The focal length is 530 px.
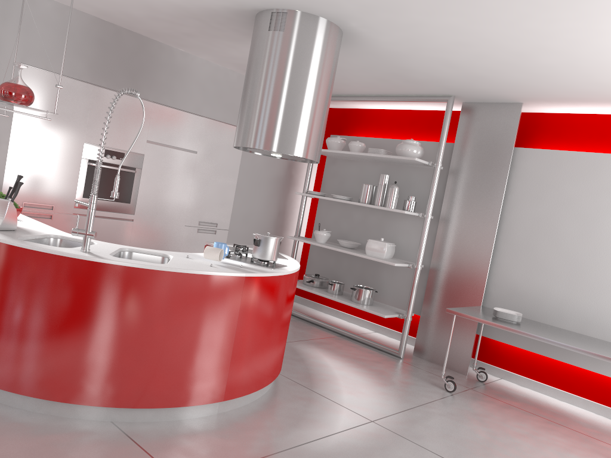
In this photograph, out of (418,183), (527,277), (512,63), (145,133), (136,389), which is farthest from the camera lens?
(418,183)

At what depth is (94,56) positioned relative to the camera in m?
4.64

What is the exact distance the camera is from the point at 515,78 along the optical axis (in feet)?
13.6

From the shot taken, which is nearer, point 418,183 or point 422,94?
point 422,94

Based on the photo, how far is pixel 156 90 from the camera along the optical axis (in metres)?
5.12

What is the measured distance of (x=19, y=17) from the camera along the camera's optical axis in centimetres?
417

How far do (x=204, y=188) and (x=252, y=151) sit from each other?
74.3 inches

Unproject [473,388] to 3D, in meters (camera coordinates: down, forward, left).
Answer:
(1.40, 4.66, -1.48)

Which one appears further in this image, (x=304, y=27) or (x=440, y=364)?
(x=440, y=364)

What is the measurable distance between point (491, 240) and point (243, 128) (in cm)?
264

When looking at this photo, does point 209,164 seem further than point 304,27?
Yes

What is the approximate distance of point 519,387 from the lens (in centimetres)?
496

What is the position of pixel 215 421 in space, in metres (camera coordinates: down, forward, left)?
(1.13, 3.10, 0.53)

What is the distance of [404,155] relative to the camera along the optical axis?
5.28 m

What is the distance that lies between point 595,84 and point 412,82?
1.52 m

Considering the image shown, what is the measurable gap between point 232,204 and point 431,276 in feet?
7.69

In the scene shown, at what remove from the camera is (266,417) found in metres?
3.28

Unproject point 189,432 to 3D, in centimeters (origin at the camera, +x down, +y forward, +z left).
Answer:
(112, 290, 64)

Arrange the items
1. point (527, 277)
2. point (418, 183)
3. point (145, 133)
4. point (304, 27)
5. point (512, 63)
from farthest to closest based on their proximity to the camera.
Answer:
point (418, 183) > point (145, 133) > point (527, 277) > point (512, 63) > point (304, 27)

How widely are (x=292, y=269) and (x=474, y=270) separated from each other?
7.27 ft

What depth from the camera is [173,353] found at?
292cm

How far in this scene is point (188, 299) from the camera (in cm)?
291

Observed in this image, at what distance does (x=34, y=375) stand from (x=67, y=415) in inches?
11.0
